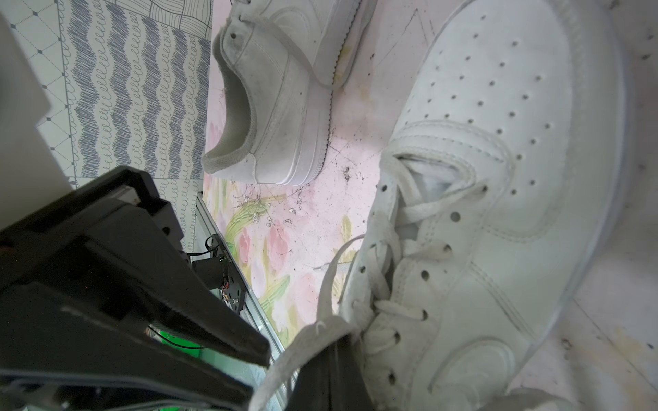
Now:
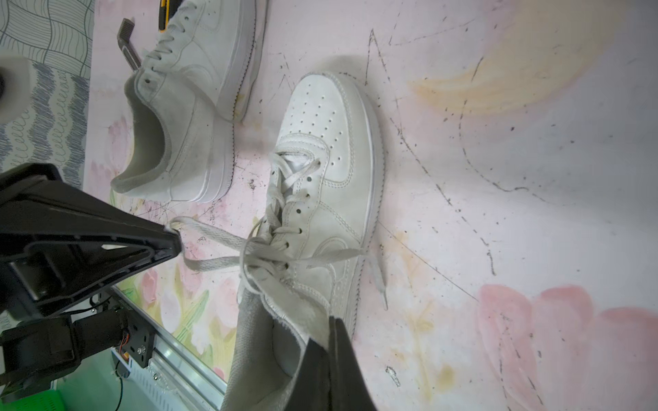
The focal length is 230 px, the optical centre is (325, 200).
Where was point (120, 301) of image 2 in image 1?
[224, 251]
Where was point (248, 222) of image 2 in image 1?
[337, 219]
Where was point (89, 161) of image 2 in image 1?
[209, 121]
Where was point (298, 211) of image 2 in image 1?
[425, 275]
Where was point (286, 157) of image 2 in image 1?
[411, 165]
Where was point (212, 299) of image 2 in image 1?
[292, 286]
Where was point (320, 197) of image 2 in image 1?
[473, 254]
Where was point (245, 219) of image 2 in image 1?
[333, 214]
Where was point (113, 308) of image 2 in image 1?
[219, 256]
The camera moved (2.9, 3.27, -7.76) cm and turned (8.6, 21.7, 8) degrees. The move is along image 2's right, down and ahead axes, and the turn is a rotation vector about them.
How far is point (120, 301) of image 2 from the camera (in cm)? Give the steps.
In image 1: (224, 251)
Lens distortion: small, but non-square pixels can throw off triangulation
Estimated depth: about 45.1 cm
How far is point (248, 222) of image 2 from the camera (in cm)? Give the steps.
In image 1: (337, 219)
Lens distortion: small
Corrected for the turn = (337, 219) rotated by (-8.6, -21.7, -8) degrees = (252, 261)
Shift in y = 261 - 222 = 39 px
Pixels from centre = 261 - 200 = 61 px
Depth = (focal length * move down - pixels from centre * move ahead) / shift = (230 * 3.27 - 61 * (-7.76)) / 39 = (752.1 - (-473.36)) / 39 = 1225.46 / 39 = 31.4 cm
